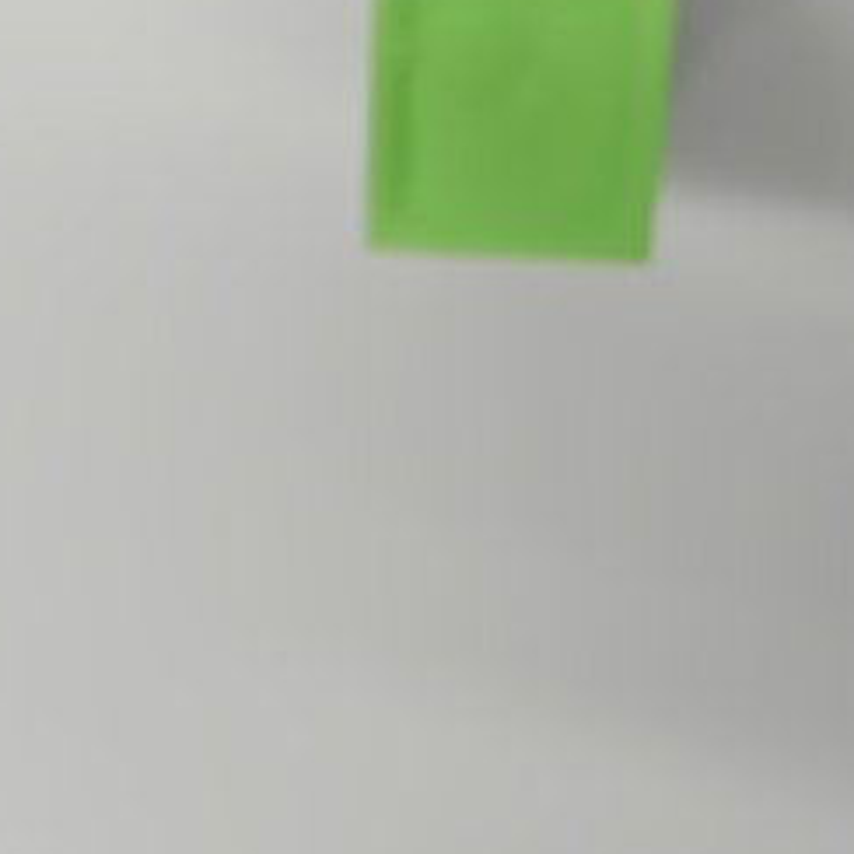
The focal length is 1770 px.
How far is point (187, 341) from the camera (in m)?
0.442
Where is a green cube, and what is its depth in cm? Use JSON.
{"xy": [523, 40], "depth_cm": 31.3}
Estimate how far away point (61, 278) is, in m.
0.438
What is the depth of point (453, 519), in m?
0.456
